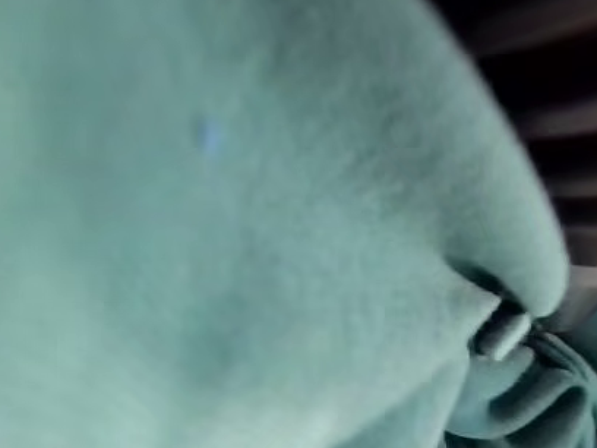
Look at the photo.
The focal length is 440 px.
Prompt: So how far is the teal garment located at (189, 233) from the point at (511, 128)? Tell me briefly.
Response: Around 5 centimetres.

Prompt: Camera-to-teal garment located at (189, 233) range? Tell me briefly.
Response: That's 6 centimetres.

Prompt: How far away from the viewer does the point at (237, 189) sit? Tell me briefly.
Response: 6 centimetres, roughly.

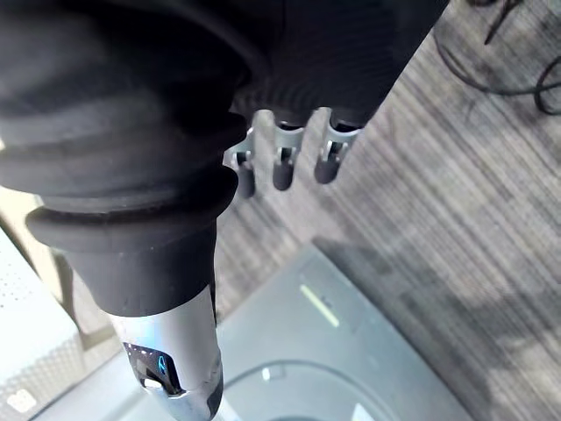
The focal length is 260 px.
Prompt: So how far is the point at (30, 132) from the point at (397, 177)? Tell me briefly.
Response: Around 51 centimetres.

Prompt: Camera-to-point at (49, 337) range? Tell me briefly.
Response: That's 35 centimetres.

Prompt: How far away from the viewer does the point at (30, 132) sit? Tell me briefly.
Response: 4 centimetres, roughly.

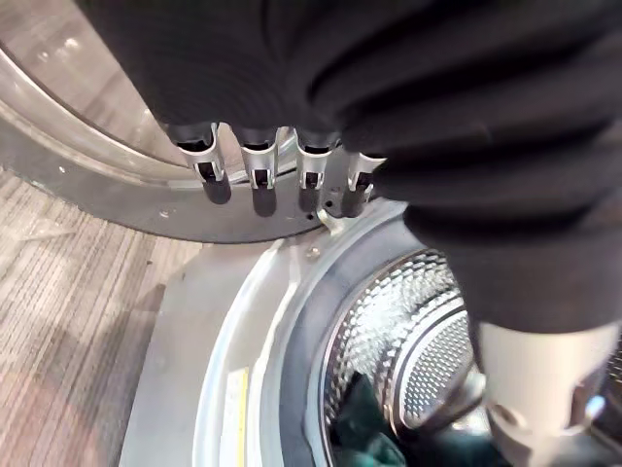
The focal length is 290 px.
Prompt: So how far is the point at (111, 319) from the point at (308, 234)? Tell me briefly.
Response: Around 34 centimetres.

Prompt: Camera-to-point at (148, 72) range? Tell me briefly.
Response: That's 8 centimetres.

Prompt: How far away from the viewer does the point at (62, 98) sit? Tell me briefly.
Response: 19 centimetres, roughly.

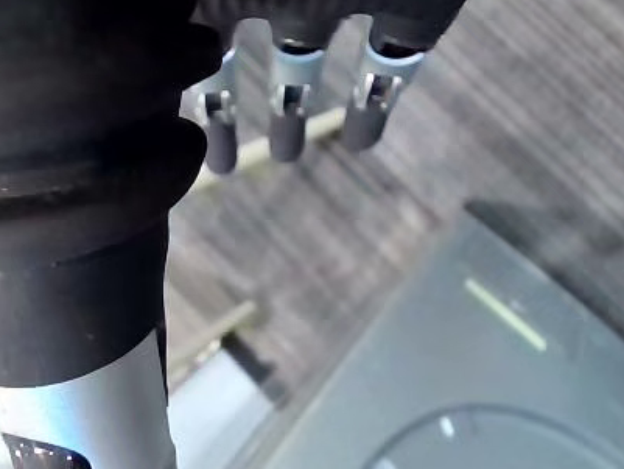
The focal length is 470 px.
Prompt: So how far is the machine located at (517, 412) from the point at (574, 253)? Tell me briefly.
Response: Around 25 centimetres.

Prompt: Camera-to-point at (483, 74) range? Tell me briefly.
Response: That's 56 centimetres.

Prompt: How far away from the viewer does the machine located at (517, 412) sit? Tell me briefly.
Response: 44 centimetres, roughly.

